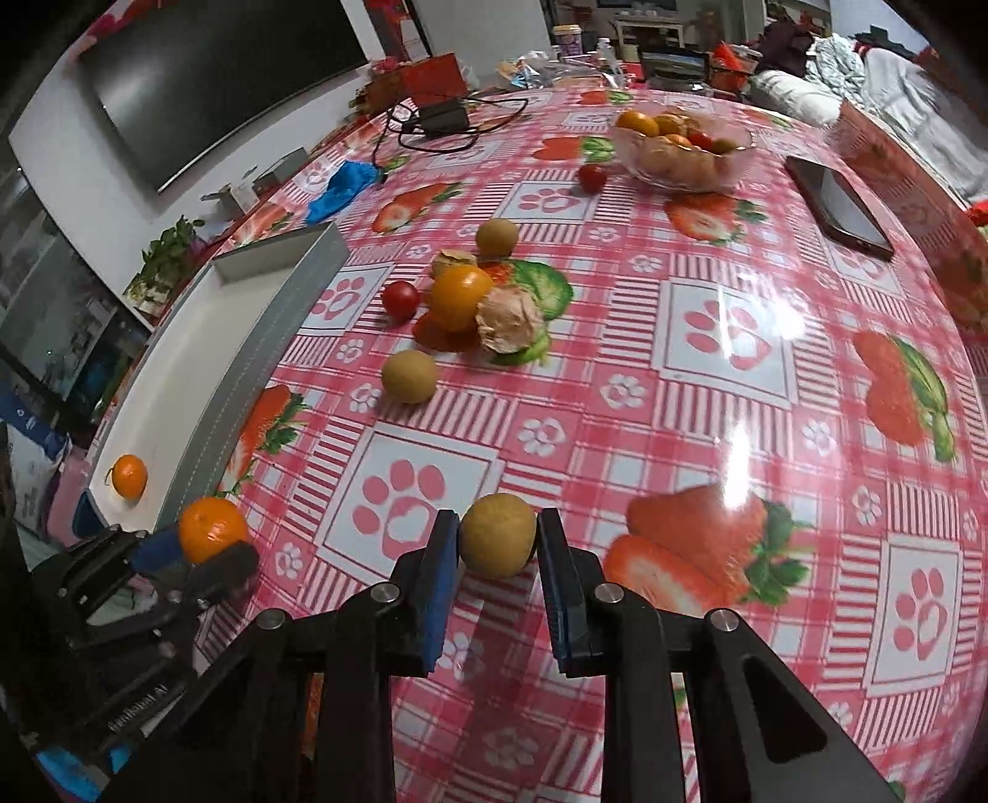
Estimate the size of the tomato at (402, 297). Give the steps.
Real span: about 2.1 cm
Opposite edges: (387, 313), (413, 286)
Span in pixels = sqrt((413 - 387)^2 + (313 - 286)^2) = 37 px
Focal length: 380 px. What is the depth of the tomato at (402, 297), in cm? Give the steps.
Distance from the camera = focal length * real span / span in pixels = 380 * 2.1 / 37 = 21.6 cm
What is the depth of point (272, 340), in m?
0.216
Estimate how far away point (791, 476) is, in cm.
12.2
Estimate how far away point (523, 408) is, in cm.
16.7
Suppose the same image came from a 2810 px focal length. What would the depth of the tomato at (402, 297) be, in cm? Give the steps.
Distance from the camera = focal length * real span / span in pixels = 2810 * 2.1 / 37 = 159.5 cm
